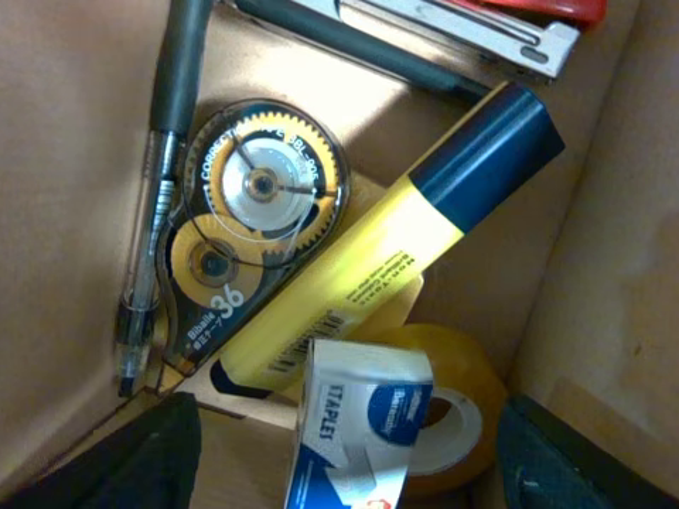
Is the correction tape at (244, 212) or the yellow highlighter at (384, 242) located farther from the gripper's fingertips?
The correction tape
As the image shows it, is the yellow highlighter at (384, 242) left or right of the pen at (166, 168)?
Right
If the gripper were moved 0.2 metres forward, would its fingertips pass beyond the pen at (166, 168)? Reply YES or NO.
YES
